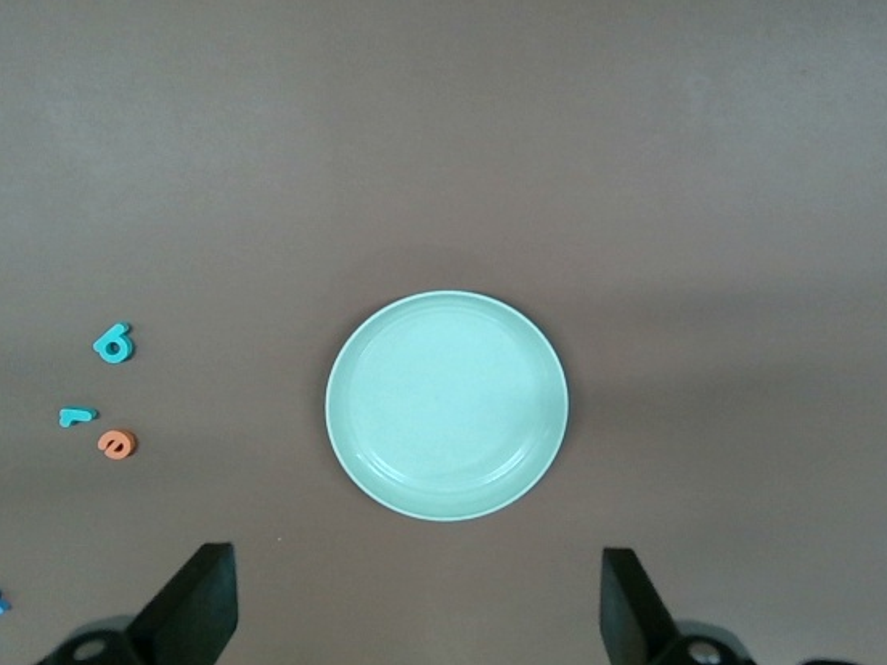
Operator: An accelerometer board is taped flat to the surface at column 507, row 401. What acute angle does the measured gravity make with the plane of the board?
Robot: roughly 88°
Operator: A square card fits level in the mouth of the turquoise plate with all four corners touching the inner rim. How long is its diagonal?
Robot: roughly 19 centimeters
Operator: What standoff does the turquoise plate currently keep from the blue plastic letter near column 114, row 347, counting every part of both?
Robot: roughly 16 centimeters
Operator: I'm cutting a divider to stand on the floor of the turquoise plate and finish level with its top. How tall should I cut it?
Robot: roughly 2 centimeters
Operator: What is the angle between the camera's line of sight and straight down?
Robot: roughly 12°
